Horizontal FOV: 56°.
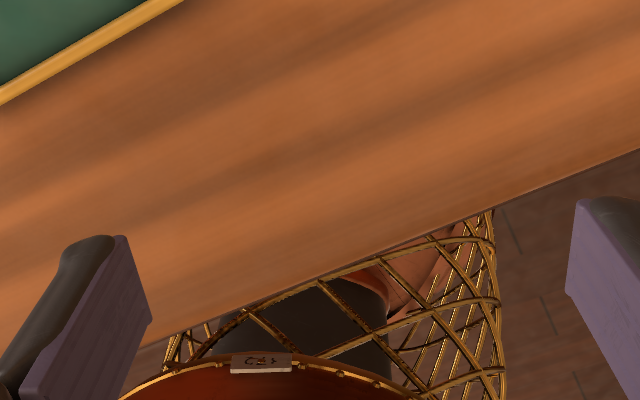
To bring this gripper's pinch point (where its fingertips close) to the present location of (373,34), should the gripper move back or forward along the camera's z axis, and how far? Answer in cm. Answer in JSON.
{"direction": "forward", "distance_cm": 11.6}

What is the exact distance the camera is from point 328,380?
43.4 cm

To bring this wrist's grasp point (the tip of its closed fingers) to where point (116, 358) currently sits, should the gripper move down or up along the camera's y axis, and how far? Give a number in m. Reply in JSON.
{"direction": "down", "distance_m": 0.019}

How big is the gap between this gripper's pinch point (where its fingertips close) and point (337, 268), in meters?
0.19

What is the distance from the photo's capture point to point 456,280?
1339 millimetres

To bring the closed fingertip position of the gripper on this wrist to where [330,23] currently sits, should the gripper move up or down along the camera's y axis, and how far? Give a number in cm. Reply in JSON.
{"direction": "up", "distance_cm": 8.7}

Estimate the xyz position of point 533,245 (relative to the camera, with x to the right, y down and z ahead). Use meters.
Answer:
(0.455, 0.097, 1.285)

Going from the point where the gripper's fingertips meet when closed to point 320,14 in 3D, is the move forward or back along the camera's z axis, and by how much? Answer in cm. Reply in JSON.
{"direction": "forward", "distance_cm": 11.2}

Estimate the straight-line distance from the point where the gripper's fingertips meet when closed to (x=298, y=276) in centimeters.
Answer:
18.7

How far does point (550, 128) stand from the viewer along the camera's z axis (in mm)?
270

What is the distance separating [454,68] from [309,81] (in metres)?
0.06

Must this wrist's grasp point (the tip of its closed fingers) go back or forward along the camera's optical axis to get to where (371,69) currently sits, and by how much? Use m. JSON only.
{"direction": "forward", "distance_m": 0.123}

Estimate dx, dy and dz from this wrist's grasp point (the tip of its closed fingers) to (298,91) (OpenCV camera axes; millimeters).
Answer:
(-16, -61, 130)

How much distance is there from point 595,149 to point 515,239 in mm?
1050

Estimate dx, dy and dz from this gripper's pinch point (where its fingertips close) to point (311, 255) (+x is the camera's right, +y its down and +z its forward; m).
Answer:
(-0.011, 0.015, 0.174)

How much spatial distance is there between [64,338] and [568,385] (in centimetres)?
159.6

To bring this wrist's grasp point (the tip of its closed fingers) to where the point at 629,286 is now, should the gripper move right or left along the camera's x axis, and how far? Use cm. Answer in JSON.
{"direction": "right", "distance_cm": 4.7}

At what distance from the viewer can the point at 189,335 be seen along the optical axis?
956 mm

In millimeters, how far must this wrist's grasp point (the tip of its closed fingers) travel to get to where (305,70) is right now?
143

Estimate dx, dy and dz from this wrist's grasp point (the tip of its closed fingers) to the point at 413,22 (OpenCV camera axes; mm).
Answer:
(32, -87, 113)
